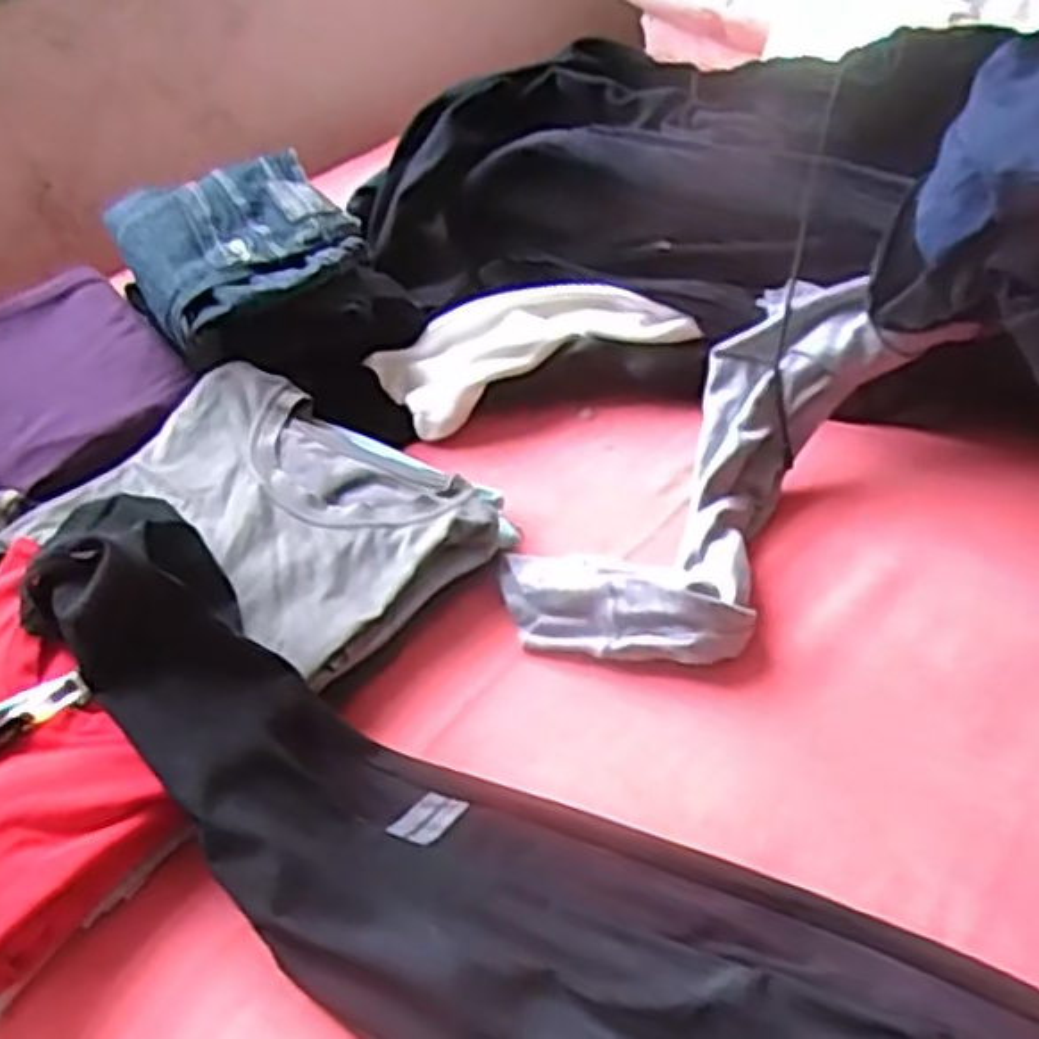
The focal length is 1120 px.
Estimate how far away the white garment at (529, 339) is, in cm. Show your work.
Edges: (365, 362), (701, 332)
Actual span ≈ 29.3 cm
Span in the image = √((701 − 365)² + (362 − 332)²) = 337 px
Depth = focal length × actual span / span in the image = 1120 × 29.3 / 337 = 97.4 cm
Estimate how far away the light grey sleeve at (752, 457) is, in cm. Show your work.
Edges: (867, 290), (522, 645)
Actual span ≈ 35.7 cm
Span in the image = √((867 − 522)² + (645 − 290)²) = 495 px
Depth = focal length × actual span / span in the image = 1120 × 35.7 / 495 = 80.8 cm
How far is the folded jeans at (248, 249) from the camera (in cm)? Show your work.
Edges: (147, 314), (341, 206)
Actual span ≈ 19.3 cm
Span in the image = √((341 − 147)² + (314 − 206)²) = 222 px
Depth = focal length × actual span / span in the image = 1120 × 19.3 / 222 = 97.4 cm
